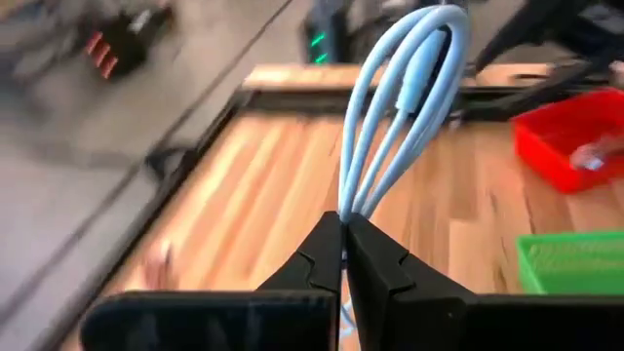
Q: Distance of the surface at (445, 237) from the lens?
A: 38.4 cm
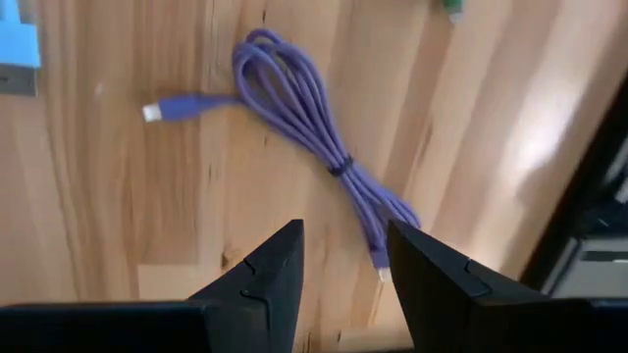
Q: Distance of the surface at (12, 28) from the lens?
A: 12.0 cm
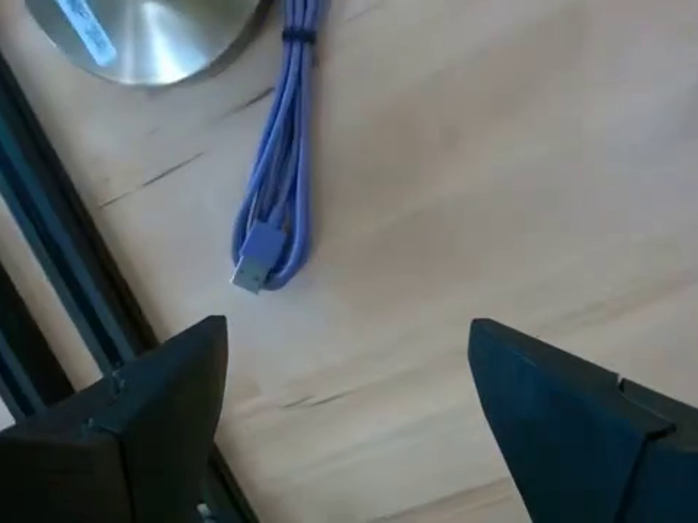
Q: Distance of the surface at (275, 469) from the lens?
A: 22.4 cm
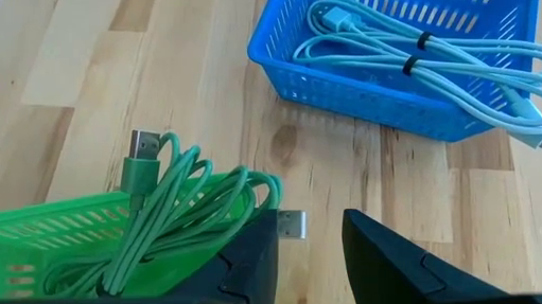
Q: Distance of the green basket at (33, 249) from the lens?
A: 20.3 cm
